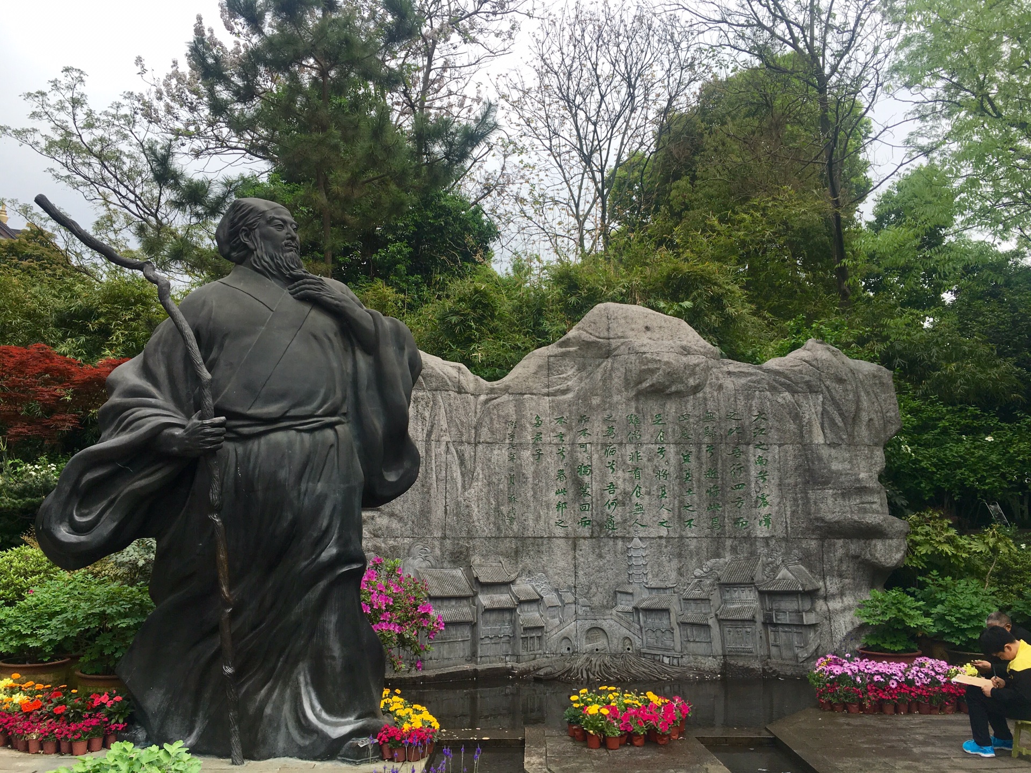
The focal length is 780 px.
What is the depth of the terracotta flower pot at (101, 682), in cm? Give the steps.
Endpoints: (77, 686), (126, 687)
Real span ≈ 30.3 cm
Span in pixels = √((126 − 77)² + (687 − 686)²) = 49 px
Depth = focal length × real span ÷ span in pixels = 780 × 30.3 ÷ 49 = 482.3 cm
